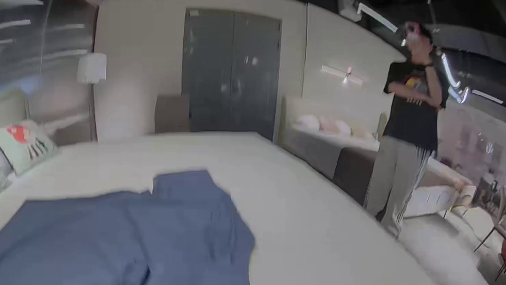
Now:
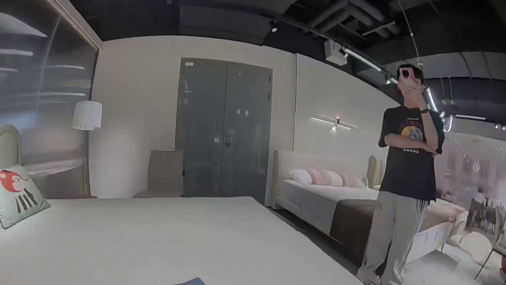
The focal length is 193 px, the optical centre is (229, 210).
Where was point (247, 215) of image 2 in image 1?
[250, 146]
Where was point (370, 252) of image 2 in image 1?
[370, 196]
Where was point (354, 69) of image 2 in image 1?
[368, 25]
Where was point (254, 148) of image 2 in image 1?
[262, 95]
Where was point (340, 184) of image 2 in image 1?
[348, 133]
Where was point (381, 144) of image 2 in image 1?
[385, 91]
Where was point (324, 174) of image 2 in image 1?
[332, 123]
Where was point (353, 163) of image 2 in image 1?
[363, 117]
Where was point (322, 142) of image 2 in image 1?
[332, 93]
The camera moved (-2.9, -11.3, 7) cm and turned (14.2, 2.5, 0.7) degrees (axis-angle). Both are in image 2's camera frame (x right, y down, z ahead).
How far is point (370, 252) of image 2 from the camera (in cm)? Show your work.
Same point in image 1: (370, 196)
Lens distortion: too large to triangulate
Depth ≈ 111.4 cm
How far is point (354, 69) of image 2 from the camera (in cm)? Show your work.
Same point in image 1: (368, 25)
Lens distortion: too large to triangulate
Depth ≈ 280.0 cm
